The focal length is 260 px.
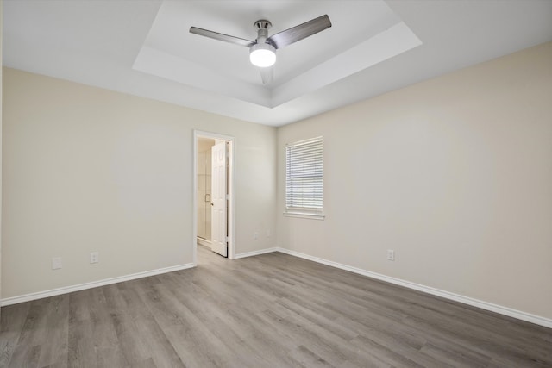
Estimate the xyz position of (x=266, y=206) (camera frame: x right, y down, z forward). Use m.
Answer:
(-0.19, 0.43, 5.04)

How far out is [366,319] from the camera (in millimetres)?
2439

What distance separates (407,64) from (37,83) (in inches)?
158

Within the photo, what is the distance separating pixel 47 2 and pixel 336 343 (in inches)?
132

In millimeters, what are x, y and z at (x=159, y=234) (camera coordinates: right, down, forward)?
(-1656, 726, 3752)

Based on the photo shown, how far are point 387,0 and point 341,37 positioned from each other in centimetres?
86

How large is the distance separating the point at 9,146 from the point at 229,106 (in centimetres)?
254

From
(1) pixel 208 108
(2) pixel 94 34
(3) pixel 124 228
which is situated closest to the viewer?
(2) pixel 94 34

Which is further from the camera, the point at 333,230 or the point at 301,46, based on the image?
the point at 333,230

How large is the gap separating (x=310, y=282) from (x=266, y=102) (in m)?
2.64

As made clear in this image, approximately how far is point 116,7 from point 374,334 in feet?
10.8

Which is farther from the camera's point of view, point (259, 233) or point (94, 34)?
point (259, 233)

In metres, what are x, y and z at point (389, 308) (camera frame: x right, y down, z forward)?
(1.15, 1.26, 2.66)

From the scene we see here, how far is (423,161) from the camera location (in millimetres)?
3105

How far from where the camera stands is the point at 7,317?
8.04ft

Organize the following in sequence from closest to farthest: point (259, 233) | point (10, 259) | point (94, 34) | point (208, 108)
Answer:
point (94, 34)
point (10, 259)
point (208, 108)
point (259, 233)

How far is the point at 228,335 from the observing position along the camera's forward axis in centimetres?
218

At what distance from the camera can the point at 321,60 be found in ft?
10.4

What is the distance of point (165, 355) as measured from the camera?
1928 millimetres

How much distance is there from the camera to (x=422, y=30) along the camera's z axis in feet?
7.19

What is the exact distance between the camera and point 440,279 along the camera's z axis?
2939 millimetres

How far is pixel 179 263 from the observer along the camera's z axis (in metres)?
3.93

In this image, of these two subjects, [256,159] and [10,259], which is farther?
[256,159]
